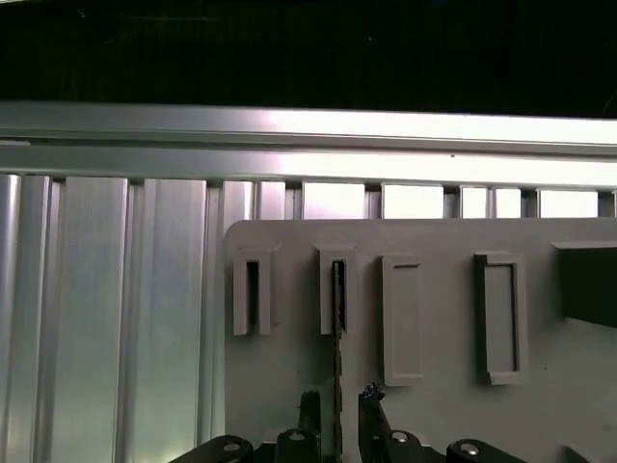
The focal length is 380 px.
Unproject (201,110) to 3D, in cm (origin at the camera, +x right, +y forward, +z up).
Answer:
(-5.2, 18.8, 6.2)

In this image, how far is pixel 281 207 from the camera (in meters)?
0.188

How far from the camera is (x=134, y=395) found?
0.185 metres

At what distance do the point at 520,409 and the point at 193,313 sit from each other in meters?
0.164

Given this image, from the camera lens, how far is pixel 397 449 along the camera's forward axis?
107 millimetres

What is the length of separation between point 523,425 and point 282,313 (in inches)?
5.02

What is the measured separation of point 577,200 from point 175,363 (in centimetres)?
21.7

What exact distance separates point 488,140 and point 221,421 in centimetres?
19.2

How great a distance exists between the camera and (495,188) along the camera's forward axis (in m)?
0.192

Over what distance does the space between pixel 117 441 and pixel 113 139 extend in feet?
0.488

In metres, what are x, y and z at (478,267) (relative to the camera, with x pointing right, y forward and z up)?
(0.081, 0.180, -0.015)

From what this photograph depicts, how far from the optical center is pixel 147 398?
185 millimetres

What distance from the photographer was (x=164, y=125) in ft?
0.614

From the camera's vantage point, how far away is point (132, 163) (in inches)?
7.39

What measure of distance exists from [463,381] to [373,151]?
0.119 m

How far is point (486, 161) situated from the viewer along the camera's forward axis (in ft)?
0.630

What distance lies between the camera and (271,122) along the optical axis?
0.189 metres

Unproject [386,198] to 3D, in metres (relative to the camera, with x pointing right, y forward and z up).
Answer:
(0.039, 0.190, 0.019)
